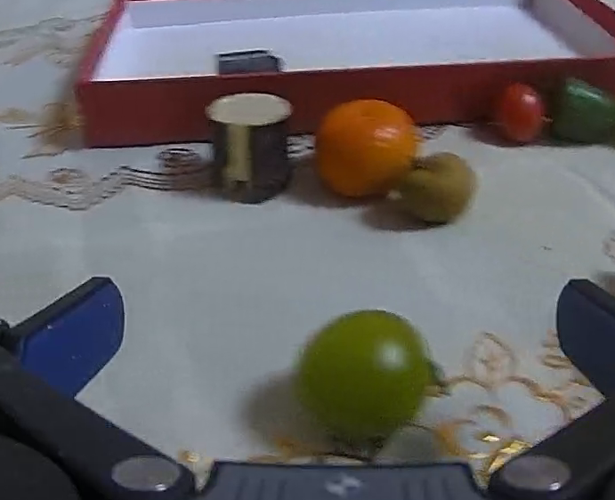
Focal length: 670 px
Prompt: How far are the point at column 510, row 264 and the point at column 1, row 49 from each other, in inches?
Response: 14.7 in.

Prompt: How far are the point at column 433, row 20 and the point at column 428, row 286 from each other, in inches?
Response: 11.2 in.

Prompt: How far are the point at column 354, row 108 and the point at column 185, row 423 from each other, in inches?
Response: 5.8 in.

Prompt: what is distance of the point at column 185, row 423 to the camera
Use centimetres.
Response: 17.9 cm.

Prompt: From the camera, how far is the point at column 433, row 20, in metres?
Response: 0.443 m.

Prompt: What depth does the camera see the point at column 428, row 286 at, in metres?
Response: 0.225 m.

